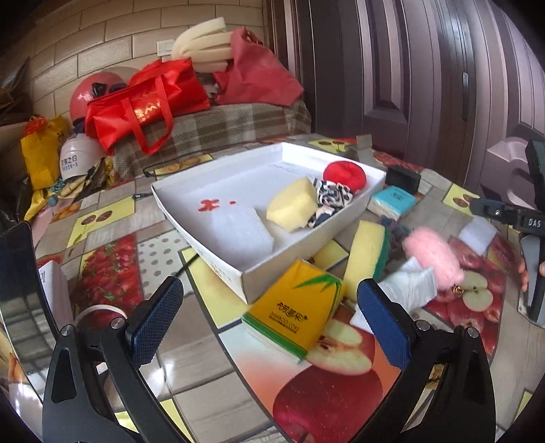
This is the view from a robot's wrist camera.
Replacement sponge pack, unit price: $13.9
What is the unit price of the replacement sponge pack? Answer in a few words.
$13.9

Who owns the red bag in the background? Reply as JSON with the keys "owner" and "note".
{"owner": null, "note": "I can't tell who owns it from the photo"}

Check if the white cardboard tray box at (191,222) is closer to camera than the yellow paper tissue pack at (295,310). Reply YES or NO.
NO

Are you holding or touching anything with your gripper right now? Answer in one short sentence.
No, my gripper doesn't appear to be holding anything.

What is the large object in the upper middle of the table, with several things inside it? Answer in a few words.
A white open box or tray

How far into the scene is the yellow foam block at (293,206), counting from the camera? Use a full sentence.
The distance between the camera and the yellow foam block at (293,206) comes out to 8.7 in.

